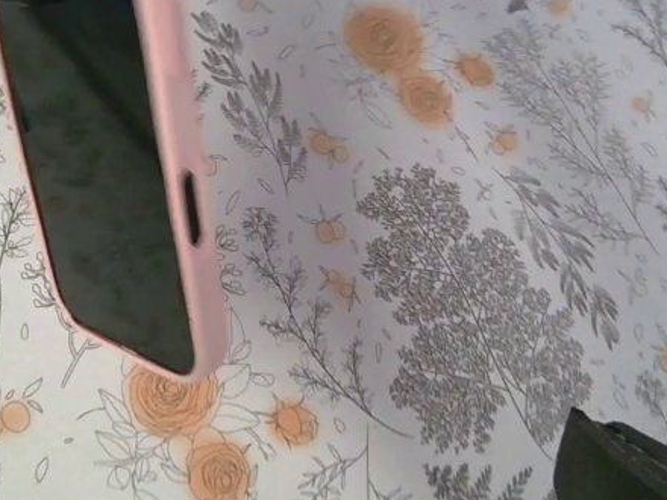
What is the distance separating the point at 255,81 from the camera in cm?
33.4

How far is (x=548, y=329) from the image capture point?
343mm

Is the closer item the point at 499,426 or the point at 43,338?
the point at 43,338

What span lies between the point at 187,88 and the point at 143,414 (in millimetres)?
175

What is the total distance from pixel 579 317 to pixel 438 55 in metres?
0.16

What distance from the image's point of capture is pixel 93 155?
0.16 meters

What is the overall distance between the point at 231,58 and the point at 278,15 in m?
0.04

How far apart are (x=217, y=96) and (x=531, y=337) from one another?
20.0 centimetres

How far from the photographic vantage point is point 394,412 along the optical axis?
12.09 inches

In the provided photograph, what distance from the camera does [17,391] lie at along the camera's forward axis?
262 mm

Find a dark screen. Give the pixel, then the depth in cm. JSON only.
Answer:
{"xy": [85, 168], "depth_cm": 16.3}

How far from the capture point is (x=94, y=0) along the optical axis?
136 millimetres

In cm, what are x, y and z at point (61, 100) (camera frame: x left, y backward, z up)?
(6.9, -15.8, 3.8)

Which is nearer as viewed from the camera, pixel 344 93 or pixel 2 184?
pixel 2 184

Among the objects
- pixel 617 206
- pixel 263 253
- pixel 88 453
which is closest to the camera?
pixel 88 453

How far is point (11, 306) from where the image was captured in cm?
27.0

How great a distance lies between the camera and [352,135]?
34.1 centimetres

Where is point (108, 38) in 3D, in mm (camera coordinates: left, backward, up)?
(50, -138, 47)
